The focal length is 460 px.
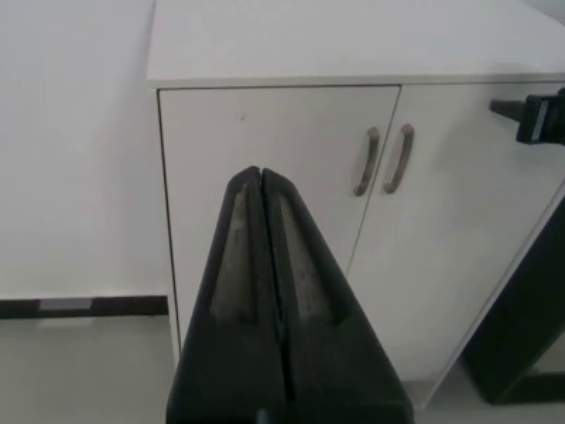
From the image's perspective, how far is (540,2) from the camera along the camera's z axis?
2.255 ft

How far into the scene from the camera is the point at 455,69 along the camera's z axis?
462mm

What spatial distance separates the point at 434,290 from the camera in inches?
26.92

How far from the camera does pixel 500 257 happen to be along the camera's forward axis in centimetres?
65.4

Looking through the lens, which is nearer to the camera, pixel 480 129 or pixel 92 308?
pixel 480 129

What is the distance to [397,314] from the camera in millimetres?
714

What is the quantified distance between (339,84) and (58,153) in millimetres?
489

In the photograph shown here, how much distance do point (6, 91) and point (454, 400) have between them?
98.1 cm

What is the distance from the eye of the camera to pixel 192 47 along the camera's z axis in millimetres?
454

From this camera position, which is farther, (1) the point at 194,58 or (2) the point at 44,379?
(2) the point at 44,379

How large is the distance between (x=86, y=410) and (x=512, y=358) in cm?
79.2

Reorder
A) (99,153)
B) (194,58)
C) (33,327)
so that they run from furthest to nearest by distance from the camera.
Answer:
1. (33,327)
2. (99,153)
3. (194,58)

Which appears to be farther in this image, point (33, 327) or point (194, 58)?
point (33, 327)

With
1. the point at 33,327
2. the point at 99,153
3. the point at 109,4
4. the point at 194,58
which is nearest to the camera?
the point at 194,58

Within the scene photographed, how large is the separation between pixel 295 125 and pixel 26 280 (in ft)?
2.380

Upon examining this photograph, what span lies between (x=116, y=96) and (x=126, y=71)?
4.4 centimetres

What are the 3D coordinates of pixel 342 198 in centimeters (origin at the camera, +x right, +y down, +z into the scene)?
(6.5, -1.6, 53.5)

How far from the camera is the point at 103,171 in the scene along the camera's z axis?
29.16 inches

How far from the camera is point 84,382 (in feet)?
2.884

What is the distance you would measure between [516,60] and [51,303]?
92.5 cm

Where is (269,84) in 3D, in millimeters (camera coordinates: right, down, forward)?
(-14, -118, 424)

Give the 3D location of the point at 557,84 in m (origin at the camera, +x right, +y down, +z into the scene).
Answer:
(0.265, -0.125, 0.483)

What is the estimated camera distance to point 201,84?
16.15 inches
